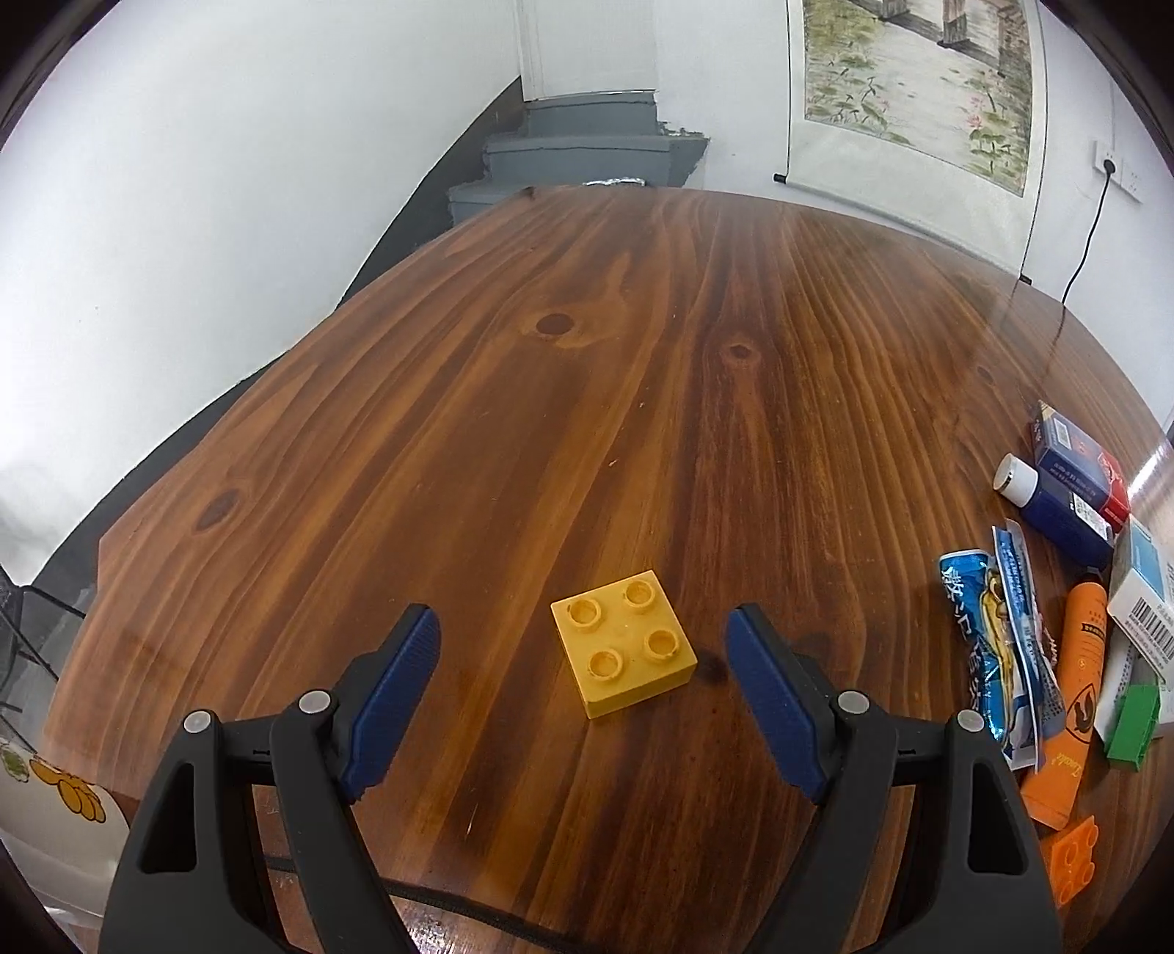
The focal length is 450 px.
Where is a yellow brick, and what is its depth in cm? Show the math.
Position in the image: (625, 643)
Edge pixels: (569, 661), (679, 623)
Size in the image = sqrt((679 - 569)^2 + (661 - 623)^2) = 116 px
Physical size ≈ 3.0 cm
Depth = focal length * physical size / size in the image = 450 * 3.0 / 116 = 11.6 cm
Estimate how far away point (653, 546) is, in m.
0.15
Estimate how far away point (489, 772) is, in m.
0.11
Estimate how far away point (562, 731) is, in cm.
11.4
